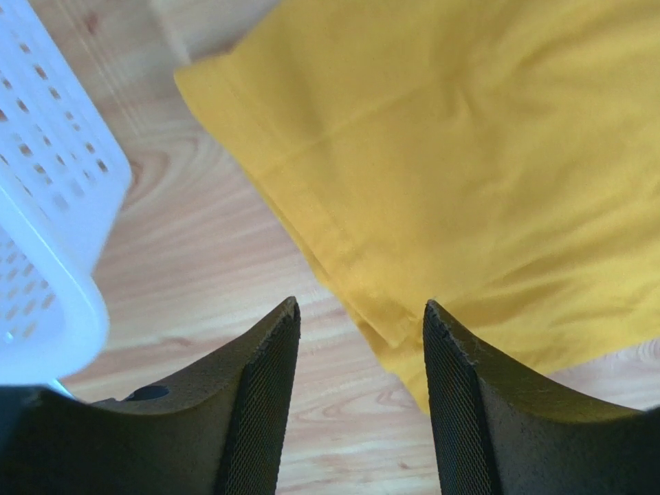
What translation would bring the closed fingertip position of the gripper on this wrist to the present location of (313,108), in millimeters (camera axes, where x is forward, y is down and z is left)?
(63, -86, 18)

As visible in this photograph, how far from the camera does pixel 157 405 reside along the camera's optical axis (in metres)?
0.064

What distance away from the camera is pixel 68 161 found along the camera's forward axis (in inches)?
7.00

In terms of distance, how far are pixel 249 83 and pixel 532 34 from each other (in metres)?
0.126

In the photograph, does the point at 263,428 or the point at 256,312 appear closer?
the point at 263,428

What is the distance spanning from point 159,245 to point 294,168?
0.096m

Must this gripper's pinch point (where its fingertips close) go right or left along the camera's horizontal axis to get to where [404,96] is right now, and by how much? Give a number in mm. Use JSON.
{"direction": "right", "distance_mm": 25}

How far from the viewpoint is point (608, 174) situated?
209 mm

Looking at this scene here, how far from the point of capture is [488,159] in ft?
0.701

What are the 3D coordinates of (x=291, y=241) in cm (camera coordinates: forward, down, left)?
(25.2, -0.3, 2.1)

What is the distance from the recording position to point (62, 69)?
203 mm

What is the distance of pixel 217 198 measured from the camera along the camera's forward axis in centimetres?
24.4

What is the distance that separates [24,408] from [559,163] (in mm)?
227

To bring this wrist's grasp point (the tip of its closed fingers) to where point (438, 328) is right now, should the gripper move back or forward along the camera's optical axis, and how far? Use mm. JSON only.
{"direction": "back", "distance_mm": 35}

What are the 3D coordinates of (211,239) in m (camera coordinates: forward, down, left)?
(0.258, -0.004, 0.067)

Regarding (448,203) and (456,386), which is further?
(448,203)

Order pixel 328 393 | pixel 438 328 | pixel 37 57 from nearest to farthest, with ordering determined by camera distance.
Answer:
pixel 438 328
pixel 37 57
pixel 328 393

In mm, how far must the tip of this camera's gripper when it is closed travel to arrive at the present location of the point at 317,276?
114

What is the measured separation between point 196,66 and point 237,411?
179mm

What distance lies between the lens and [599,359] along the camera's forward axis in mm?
269

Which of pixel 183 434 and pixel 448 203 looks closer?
pixel 183 434

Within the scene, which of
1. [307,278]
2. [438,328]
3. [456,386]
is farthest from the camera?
[307,278]

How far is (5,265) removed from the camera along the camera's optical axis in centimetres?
23.7

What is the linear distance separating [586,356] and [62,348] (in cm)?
28.0

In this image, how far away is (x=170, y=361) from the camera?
31.4cm

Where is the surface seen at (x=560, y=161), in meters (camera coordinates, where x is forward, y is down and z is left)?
(0.209, -0.042, -0.112)

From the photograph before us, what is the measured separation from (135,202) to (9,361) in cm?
10.3
